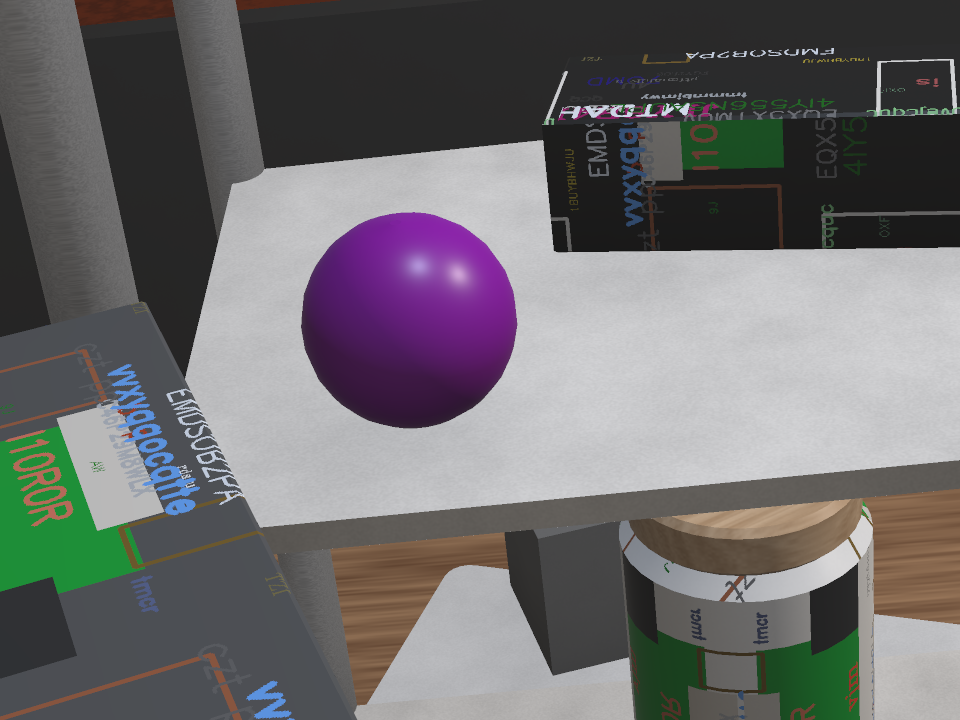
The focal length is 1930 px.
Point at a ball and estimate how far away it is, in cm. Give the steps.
Location: (409, 320)
Edges: (409, 212), (409, 427)
Apparent span = 427 - 212 = 215 px
Physical span ≈ 4.6 cm
Distance = focal length × physical span / apparent span = 1930 × 4.6 / 215 = 41.3 cm
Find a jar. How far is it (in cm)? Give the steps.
Location: (751, 613)
Edges: (625, 614), (873, 608)
Apparent span = √((873 - 625)² + (614 - 608)²) = 248 px
Physical span ≈ 6.8 cm
Distance = focal length × physical span / apparent span = 1930 × 6.8 / 248 = 52.9 cm
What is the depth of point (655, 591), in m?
0.518
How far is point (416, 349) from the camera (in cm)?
39.7
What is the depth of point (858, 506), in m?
0.516
